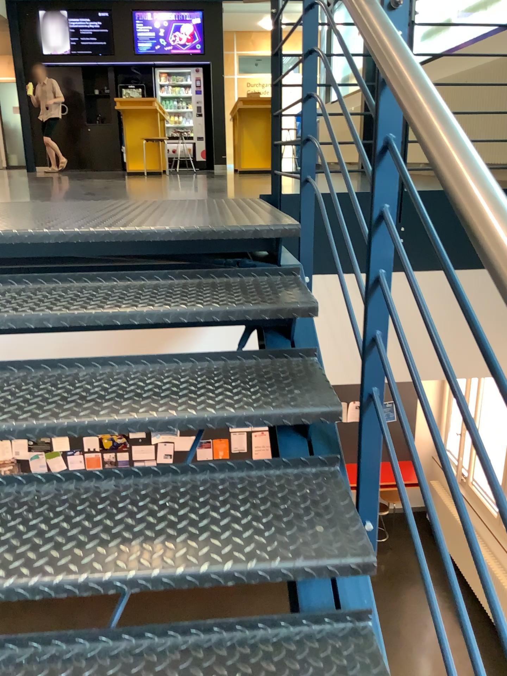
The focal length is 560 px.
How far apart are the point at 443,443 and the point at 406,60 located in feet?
1.85

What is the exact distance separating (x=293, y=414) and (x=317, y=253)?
0.60 m

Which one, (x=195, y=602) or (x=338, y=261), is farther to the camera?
(x=338, y=261)

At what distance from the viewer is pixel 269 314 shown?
5.00ft

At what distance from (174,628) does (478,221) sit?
97 cm

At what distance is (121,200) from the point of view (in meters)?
2.62

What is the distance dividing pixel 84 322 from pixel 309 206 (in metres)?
0.79

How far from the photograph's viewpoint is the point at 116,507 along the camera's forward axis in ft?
3.94

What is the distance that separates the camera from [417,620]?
3.30 ft

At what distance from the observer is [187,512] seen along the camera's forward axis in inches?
46.8

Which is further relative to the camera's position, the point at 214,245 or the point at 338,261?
the point at 214,245

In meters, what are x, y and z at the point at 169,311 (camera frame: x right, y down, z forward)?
(-0.23, -0.05, 1.53)

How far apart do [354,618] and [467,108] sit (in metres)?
2.62

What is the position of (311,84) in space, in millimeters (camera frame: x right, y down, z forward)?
(198, -821, 1878)

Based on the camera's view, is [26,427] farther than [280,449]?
No

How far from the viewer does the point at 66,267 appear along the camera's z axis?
6.26 feet

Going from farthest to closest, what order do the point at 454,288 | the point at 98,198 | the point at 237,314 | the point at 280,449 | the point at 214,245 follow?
the point at 98,198, the point at 214,245, the point at 237,314, the point at 280,449, the point at 454,288

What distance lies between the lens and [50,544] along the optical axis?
1096 mm

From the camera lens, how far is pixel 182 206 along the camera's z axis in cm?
232

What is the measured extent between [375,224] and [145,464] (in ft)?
2.48

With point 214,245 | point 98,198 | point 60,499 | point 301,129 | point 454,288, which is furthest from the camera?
point 98,198

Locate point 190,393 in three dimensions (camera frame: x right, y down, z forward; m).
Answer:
(-0.15, 0.15, 1.37)

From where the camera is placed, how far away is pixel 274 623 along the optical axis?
3.60 feet
